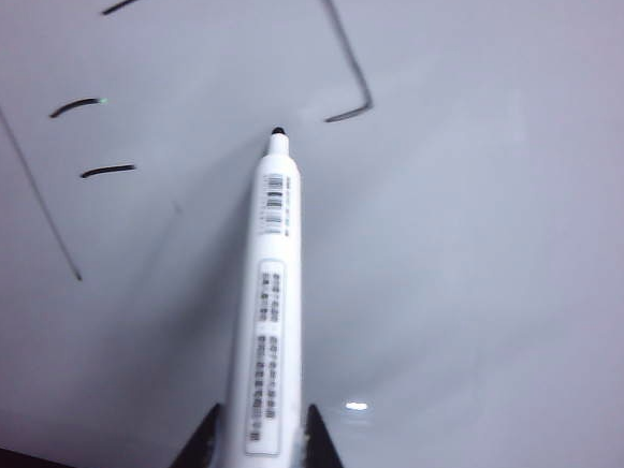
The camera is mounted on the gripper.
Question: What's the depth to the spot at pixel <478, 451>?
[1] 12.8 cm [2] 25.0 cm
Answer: [2]

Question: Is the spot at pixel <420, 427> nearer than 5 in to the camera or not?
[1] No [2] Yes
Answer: [1]

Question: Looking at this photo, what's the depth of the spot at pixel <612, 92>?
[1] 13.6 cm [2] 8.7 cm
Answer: [1]

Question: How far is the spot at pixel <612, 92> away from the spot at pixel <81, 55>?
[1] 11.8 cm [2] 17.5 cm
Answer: [2]

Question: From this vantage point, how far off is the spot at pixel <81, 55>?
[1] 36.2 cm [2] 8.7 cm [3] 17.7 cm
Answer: [3]

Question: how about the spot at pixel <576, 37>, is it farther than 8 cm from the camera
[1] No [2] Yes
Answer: [2]

